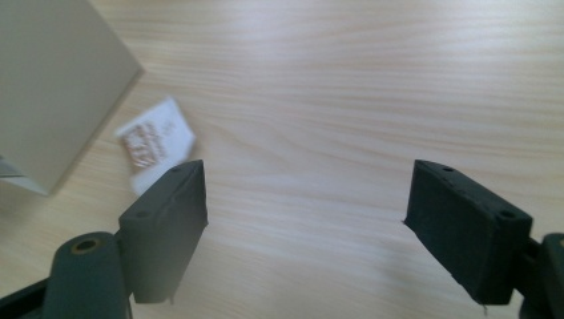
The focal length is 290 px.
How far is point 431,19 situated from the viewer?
20.6cm

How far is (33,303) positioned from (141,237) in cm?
2.2

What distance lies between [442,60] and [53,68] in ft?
0.836

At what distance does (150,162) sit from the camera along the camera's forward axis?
19.1cm

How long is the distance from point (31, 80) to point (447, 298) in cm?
25.9

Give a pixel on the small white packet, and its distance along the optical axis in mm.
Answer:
(156, 141), 200 mm

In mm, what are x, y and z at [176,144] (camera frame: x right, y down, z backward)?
(-71, -10, -195)

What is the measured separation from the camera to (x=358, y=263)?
0.138 m

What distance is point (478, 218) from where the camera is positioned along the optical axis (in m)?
0.070

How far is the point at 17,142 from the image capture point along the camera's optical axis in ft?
0.581

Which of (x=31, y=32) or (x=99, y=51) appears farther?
(x=99, y=51)

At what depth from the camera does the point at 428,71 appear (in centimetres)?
18.4

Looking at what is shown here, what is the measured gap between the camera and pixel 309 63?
212 millimetres

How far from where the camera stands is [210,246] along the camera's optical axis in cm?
15.8

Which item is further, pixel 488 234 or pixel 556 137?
pixel 556 137

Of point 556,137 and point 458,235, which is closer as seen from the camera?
point 458,235

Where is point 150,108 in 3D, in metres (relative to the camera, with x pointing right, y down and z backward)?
(-0.103, -0.040, -0.227)

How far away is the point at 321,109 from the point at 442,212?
0.382 ft
